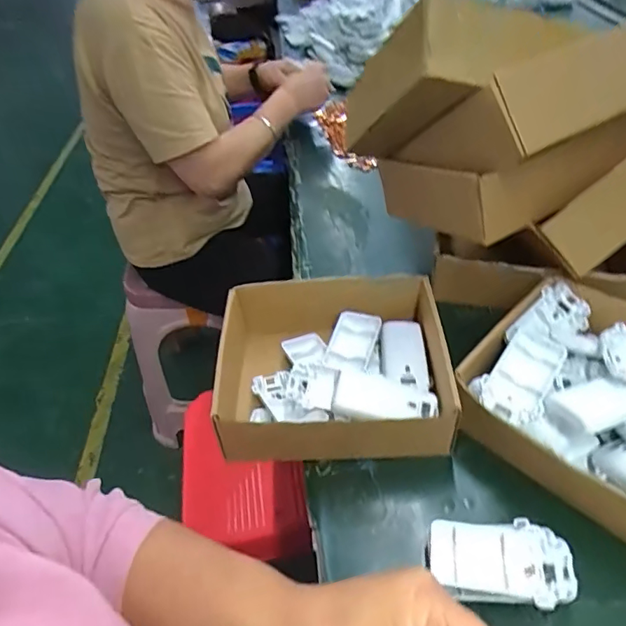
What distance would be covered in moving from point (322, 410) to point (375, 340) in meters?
0.109

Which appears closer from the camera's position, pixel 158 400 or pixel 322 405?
pixel 322 405

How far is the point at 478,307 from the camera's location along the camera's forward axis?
59.5 centimetres

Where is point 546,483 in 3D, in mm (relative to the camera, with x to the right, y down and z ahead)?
(191, 139, 424)

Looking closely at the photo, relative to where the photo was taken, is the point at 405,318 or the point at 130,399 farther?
the point at 130,399

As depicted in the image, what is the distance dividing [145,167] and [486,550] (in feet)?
2.540

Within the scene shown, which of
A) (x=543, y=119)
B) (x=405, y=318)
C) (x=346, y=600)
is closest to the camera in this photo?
(x=346, y=600)

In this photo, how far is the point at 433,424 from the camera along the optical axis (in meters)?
0.426

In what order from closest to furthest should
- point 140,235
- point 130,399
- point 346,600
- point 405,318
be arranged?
point 346,600, point 405,318, point 140,235, point 130,399

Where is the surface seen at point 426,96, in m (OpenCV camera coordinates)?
(0.097, -0.185, 0.443)

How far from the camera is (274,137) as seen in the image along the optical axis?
0.918 m

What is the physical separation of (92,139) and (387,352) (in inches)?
28.05

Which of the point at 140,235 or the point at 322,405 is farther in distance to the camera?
the point at 140,235

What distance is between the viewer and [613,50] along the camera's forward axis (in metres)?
0.446

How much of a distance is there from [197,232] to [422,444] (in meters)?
0.677

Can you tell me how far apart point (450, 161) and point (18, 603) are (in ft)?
1.639

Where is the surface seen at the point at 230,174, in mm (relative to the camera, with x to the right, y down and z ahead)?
(-137, -231, 866)

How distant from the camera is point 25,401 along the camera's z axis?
1.521m

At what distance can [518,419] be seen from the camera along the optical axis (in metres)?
0.422

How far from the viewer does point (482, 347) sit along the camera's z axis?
0.462 m

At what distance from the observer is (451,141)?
0.505 metres

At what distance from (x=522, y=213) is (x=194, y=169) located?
20.79 inches

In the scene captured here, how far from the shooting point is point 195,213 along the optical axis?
0.952 m
